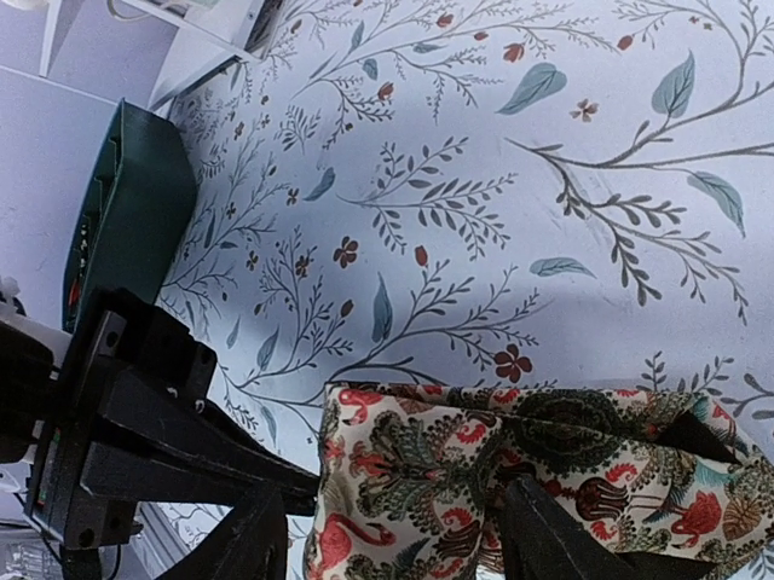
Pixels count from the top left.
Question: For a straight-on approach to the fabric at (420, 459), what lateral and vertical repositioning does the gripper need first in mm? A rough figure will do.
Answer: 6 millimeters to the right, 7 millimeters up

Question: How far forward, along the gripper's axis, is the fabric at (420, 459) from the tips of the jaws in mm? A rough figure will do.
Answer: 7 millimeters

